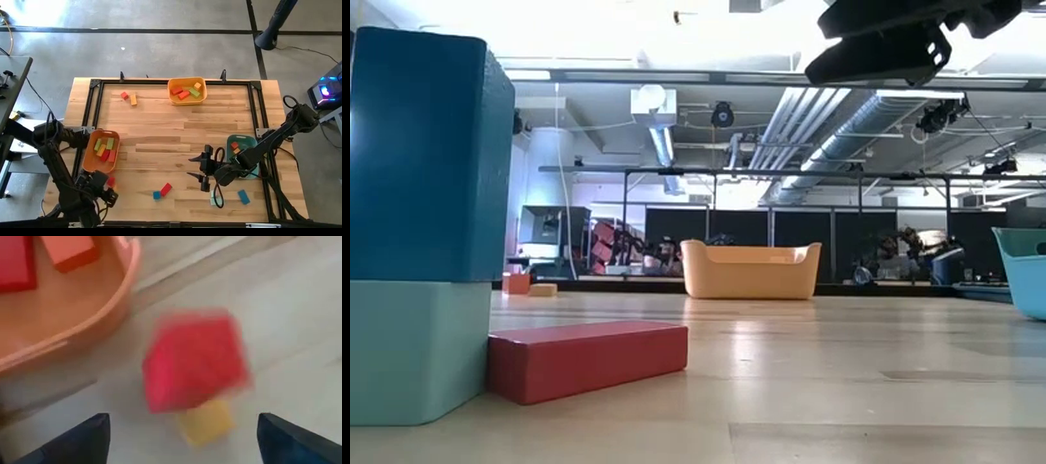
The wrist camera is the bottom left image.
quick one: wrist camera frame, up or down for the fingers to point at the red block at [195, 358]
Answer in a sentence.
Shift up, then it points at the red block at [195, 358].
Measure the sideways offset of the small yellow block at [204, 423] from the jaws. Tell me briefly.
Close to 1.8 centimeters right.
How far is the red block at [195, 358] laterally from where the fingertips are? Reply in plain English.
0.2 centimeters right to line up with the red block at [195, 358].
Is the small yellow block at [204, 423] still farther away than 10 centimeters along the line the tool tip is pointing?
No.
